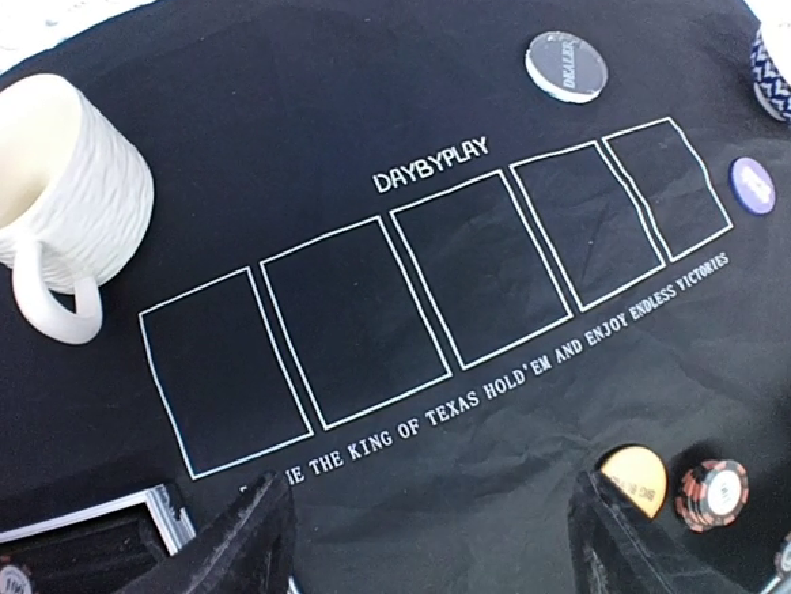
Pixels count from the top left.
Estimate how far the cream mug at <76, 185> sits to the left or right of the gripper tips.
Approximately 0.16 metres left.
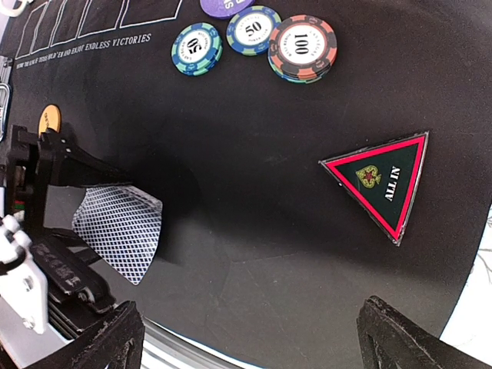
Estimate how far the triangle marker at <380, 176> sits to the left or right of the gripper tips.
Approximately 0.07 metres right.
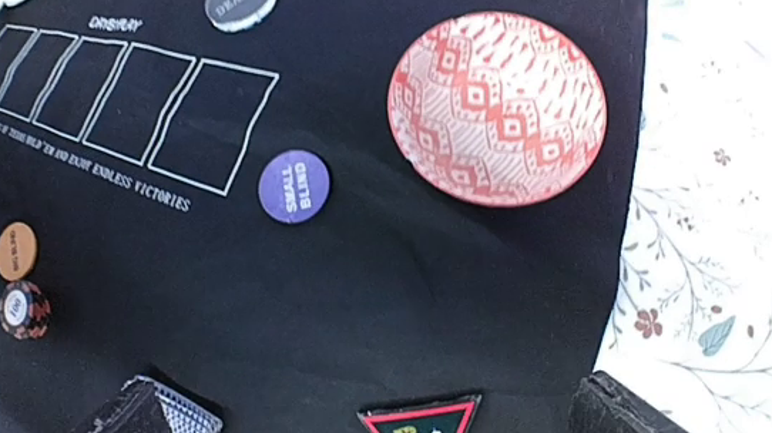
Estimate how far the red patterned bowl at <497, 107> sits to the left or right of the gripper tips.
Approximately 0.08 metres right.
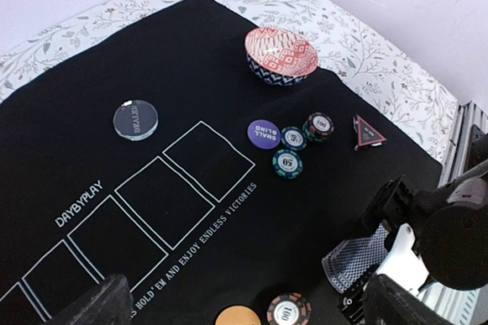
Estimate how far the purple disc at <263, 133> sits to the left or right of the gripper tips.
Approximately 0.02 metres right.
